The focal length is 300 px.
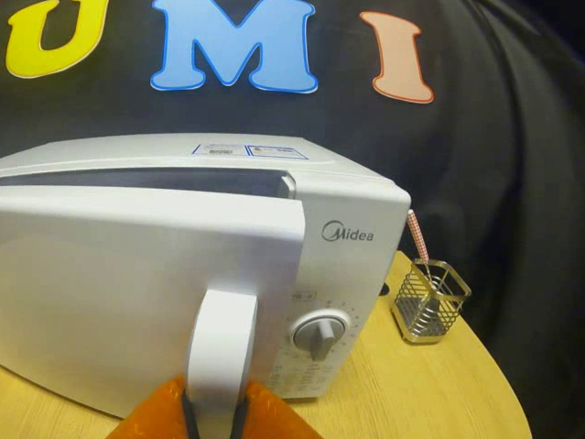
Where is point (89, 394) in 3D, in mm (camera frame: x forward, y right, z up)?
(158, -155, -159)

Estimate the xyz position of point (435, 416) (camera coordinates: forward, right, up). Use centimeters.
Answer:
(23.5, 18.1, -23.1)

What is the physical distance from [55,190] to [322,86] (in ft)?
1.860

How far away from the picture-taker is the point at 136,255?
0.340 feet

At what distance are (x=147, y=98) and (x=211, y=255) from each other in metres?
0.544

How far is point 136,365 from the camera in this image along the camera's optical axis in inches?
5.20

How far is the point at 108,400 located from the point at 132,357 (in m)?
0.093

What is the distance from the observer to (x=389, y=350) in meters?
0.336

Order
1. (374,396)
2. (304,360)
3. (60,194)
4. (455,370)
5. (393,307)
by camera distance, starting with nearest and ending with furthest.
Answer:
(60,194) < (304,360) < (374,396) < (455,370) < (393,307)

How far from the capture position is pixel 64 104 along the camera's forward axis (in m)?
0.448

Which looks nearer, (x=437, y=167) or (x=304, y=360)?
(x=304, y=360)

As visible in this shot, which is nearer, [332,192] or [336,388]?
[332,192]

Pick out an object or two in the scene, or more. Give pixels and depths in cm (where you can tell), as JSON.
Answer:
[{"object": "grey dial", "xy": [319, 335], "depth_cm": 18.6}, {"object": "white microwave", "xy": [354, 248], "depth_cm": 16.9}, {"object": "round wooden table", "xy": [427, 413], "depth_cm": 23.9}, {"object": "wire mesh holder", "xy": [429, 300]}]

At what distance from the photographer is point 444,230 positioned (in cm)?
66.4

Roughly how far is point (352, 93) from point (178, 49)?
0.357 meters

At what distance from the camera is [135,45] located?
1.474ft

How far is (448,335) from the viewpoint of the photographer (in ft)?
1.222

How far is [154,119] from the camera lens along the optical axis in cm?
51.3
